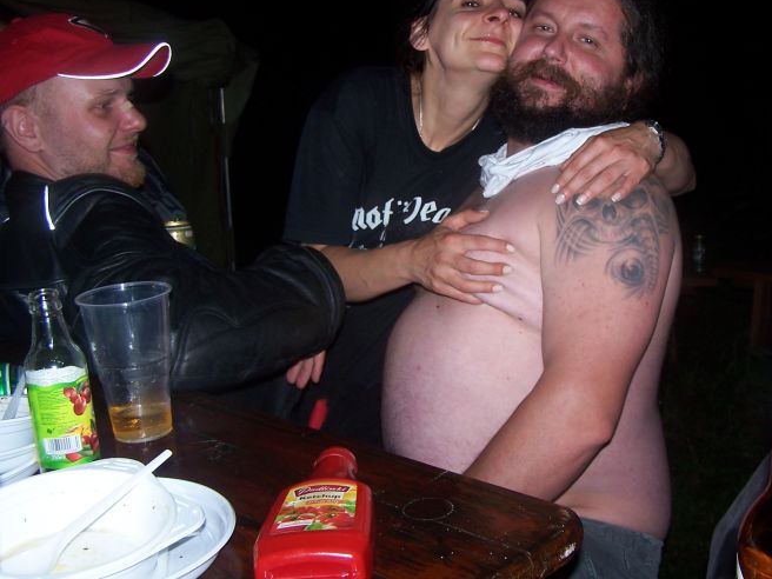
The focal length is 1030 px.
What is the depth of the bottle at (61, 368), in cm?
100.3
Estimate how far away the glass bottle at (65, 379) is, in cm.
100.3
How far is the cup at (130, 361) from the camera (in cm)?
107.7
